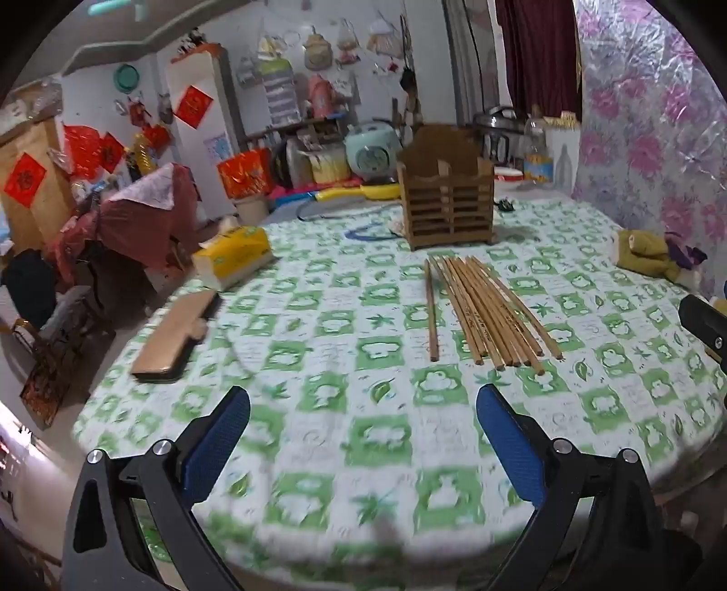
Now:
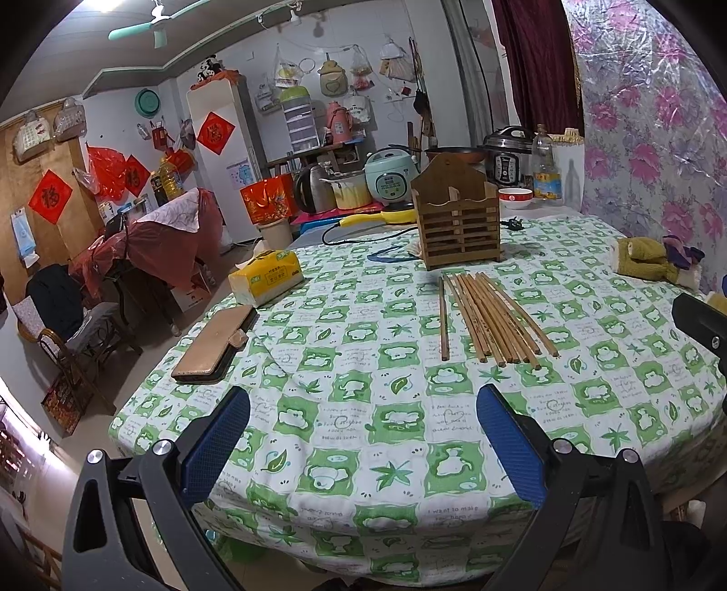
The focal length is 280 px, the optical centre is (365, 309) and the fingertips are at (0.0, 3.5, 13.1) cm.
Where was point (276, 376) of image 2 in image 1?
[238, 377]
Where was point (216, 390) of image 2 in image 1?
[173, 391]
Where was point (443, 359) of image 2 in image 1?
[432, 359]
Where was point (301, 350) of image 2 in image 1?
[267, 343]
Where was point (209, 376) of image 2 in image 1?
[166, 374]
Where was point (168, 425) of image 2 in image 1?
[125, 433]
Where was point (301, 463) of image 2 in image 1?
[267, 488]
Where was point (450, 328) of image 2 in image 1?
[439, 320]
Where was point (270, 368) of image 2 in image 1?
[231, 367]
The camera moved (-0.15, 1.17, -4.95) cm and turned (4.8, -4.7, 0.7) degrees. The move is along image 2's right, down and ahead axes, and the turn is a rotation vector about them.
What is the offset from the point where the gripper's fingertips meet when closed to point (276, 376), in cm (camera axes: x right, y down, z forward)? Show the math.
In image 1: (238, 377)
Lens distortion: too large to triangulate
Depth by eye ≈ 28.4 cm
Right of the camera ≈ -9.5 cm
Down from the camera ≈ 7.1 cm
Offset = (right, down, depth) - fingertips = (-9.5, 7.1, 28.4) - (0.0, 3.5, 13.1) = (-9.5, 3.6, 15.3) cm
Between the fingers? no
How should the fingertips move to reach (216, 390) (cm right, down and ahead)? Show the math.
In image 1: (173, 391)
Lens distortion: too large to triangulate
Depth by eye ≈ 29.3 cm
Right of the camera ≈ -18.0 cm
Down from the camera ≈ 9.7 cm
Offset = (right, down, depth) - fingertips = (-18.0, 9.7, 29.3) - (0.0, 3.5, 13.1) = (-18.0, 6.2, 16.2) cm
Between the fingers? no
